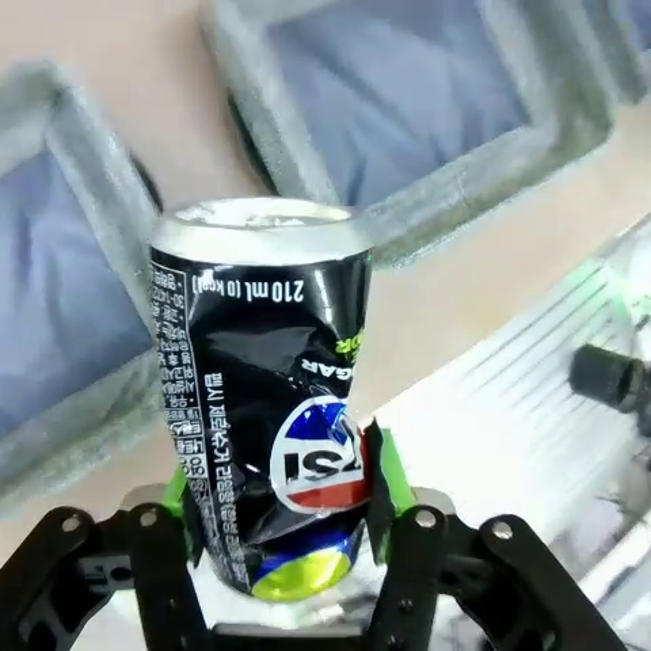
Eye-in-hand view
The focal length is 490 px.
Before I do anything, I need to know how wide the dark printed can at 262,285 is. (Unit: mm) 42 mm
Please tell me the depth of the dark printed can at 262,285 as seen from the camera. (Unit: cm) 9.5 cm
